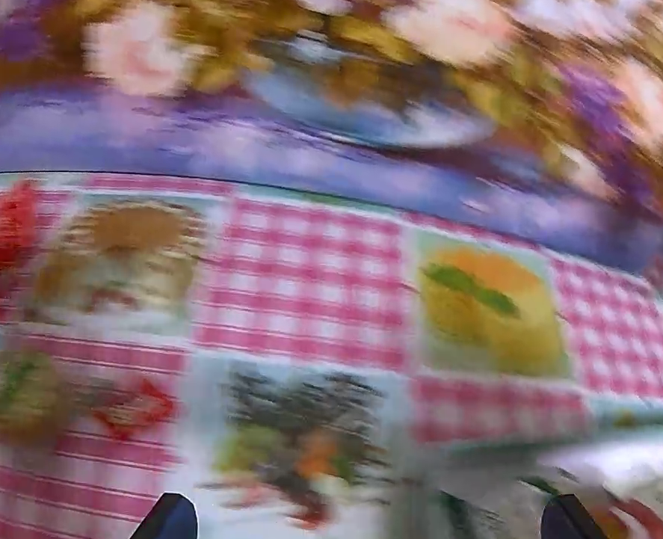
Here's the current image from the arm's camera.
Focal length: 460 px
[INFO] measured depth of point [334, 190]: 0.33 m.
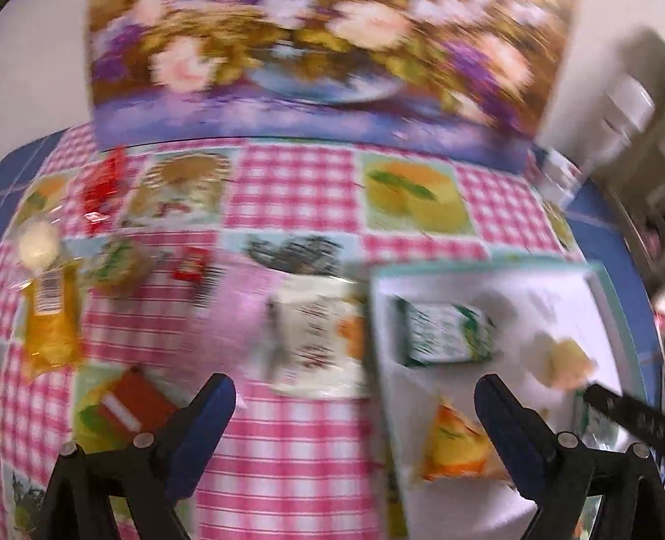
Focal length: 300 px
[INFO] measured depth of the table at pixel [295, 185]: 0.28 m.
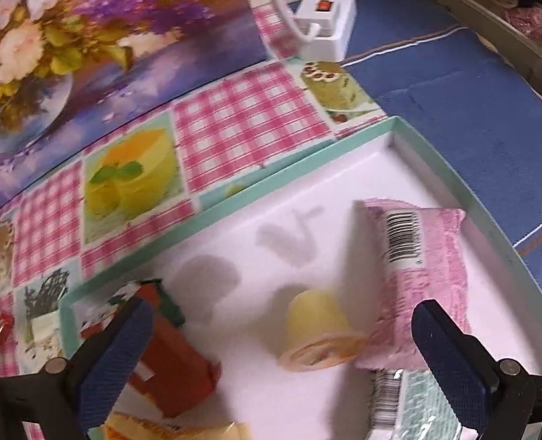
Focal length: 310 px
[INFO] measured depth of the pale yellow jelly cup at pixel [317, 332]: 0.14 m.
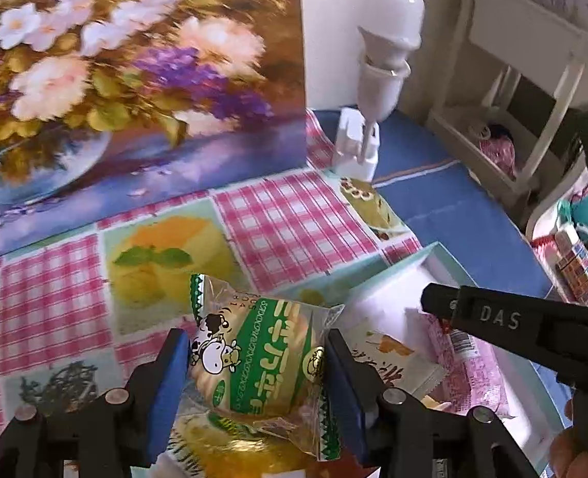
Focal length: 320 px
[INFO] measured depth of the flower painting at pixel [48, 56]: 0.17 m.
